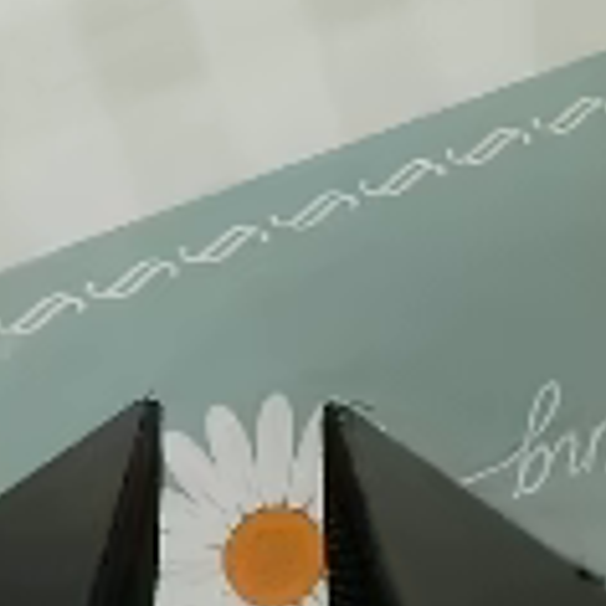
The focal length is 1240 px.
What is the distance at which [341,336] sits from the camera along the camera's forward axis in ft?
1.463

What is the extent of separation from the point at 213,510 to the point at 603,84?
0.696 feet

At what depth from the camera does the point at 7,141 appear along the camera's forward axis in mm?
412

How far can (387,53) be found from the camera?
0.439 m

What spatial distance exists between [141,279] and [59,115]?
0.063 meters

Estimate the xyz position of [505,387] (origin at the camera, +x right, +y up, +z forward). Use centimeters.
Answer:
(7.5, -3.1, 46.3)

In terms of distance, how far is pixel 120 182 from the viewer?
0.422 m

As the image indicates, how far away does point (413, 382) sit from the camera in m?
0.454

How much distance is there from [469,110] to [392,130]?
30 millimetres

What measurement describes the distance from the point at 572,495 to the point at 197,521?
143mm

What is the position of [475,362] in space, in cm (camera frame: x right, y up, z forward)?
(6.3, -2.2, 45.9)

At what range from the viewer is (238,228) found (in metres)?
0.433

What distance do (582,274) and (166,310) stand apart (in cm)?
15.6

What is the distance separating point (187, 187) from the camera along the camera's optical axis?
0.428m

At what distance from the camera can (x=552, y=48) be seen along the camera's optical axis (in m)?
0.453

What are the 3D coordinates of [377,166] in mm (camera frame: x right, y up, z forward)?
(27, 49, 443)

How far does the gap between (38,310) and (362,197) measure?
0.121m

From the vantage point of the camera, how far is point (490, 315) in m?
0.458
